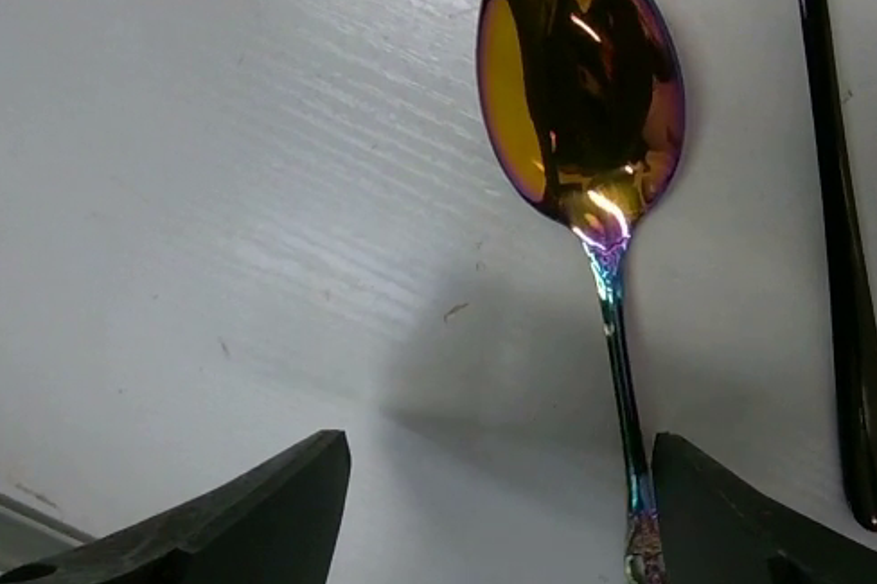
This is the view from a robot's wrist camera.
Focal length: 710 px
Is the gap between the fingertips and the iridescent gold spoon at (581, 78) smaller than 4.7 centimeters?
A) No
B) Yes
A
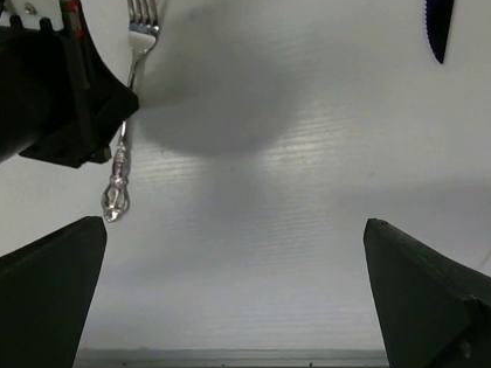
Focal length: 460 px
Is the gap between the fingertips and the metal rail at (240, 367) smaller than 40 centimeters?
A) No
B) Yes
B
